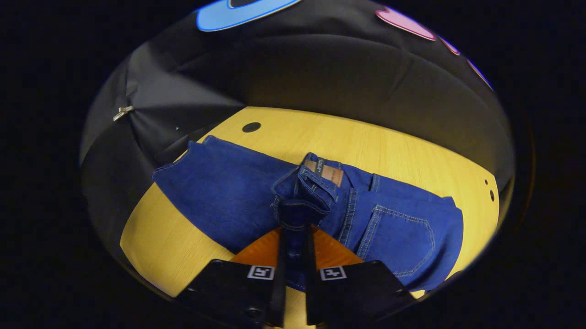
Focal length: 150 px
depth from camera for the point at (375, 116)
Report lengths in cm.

31.8 cm

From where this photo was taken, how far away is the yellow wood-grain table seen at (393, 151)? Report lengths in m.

0.287 m

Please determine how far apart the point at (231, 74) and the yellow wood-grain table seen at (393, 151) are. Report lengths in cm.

49.6 cm

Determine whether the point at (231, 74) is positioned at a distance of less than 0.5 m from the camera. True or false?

True

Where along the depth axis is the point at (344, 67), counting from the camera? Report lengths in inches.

8.8 in

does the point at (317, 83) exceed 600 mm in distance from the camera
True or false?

False

